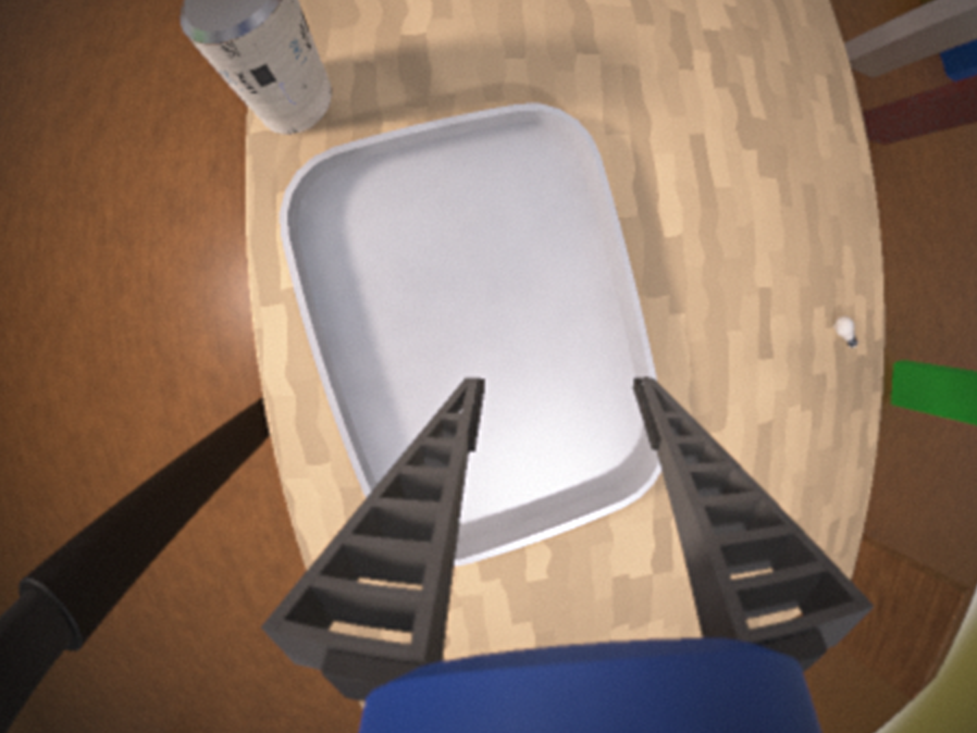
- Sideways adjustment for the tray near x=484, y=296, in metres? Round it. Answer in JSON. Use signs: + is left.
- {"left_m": 0.04}
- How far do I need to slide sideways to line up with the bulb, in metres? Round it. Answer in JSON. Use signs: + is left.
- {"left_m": -0.29}
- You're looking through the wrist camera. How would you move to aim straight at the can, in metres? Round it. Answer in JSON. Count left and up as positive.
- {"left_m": 0.13, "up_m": 0.13}
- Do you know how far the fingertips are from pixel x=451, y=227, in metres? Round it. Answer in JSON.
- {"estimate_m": 0.17}
